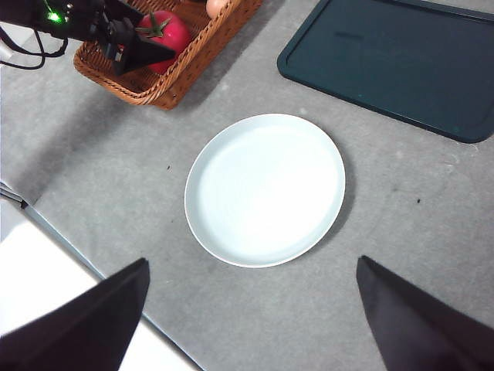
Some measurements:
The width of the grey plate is 0.185m.
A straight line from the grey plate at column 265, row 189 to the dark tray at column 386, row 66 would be 0.207m long.
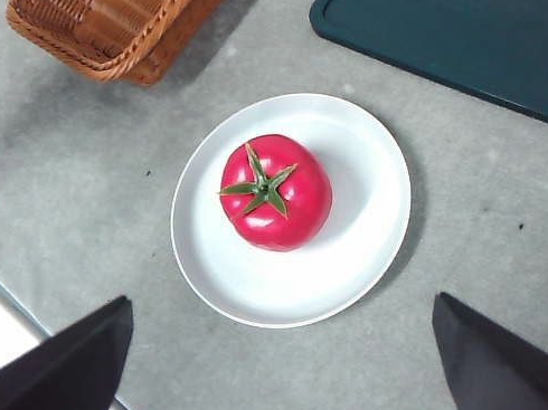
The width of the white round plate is 0.185m.
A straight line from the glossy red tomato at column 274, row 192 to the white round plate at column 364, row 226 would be 0.079m long.
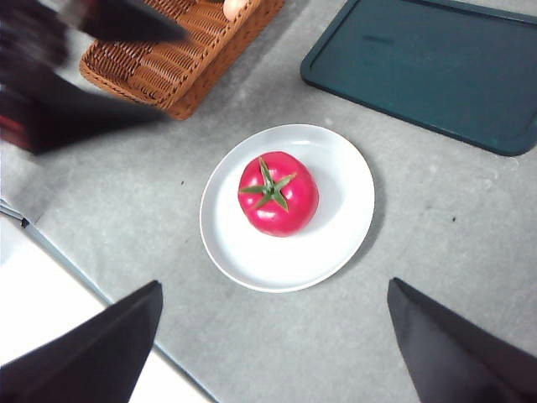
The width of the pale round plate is 0.184m.
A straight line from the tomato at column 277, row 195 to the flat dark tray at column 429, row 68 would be 0.232m long.
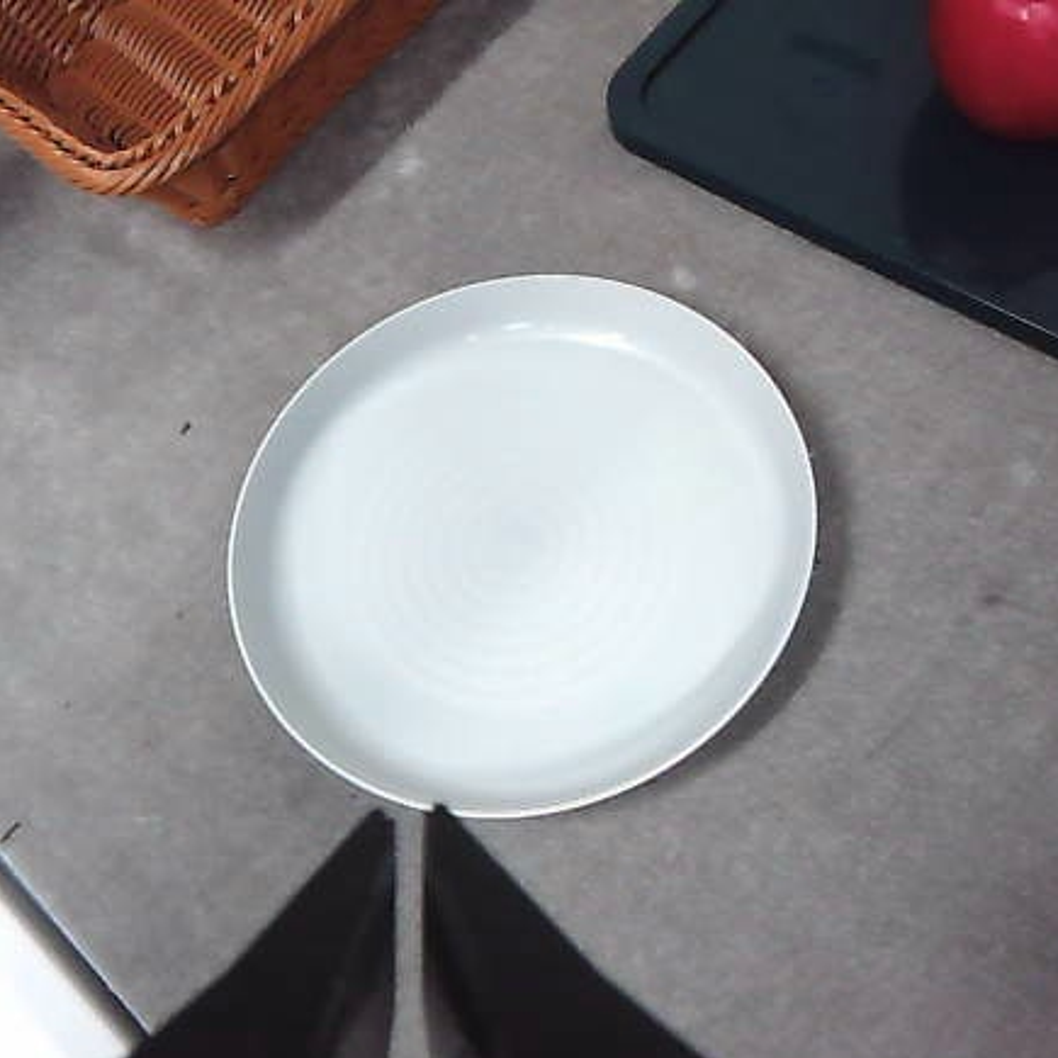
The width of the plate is 0.184m.
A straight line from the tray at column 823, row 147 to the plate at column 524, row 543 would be 0.174m long.
